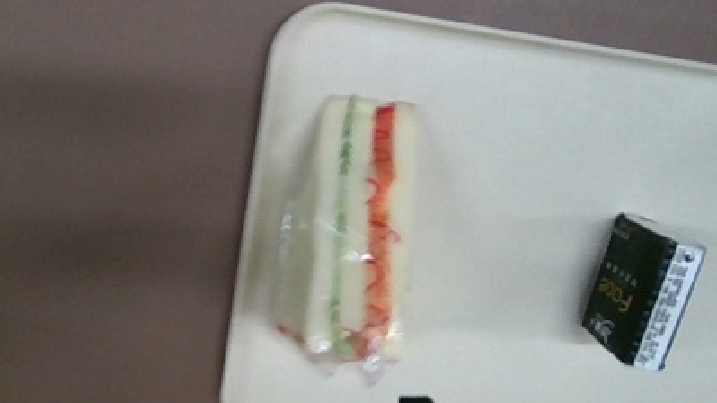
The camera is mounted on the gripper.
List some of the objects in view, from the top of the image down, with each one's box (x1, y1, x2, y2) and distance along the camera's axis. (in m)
wrapped sandwich: [277, 95, 417, 369], 0.326 m
small black box: [582, 214, 706, 371], 0.364 m

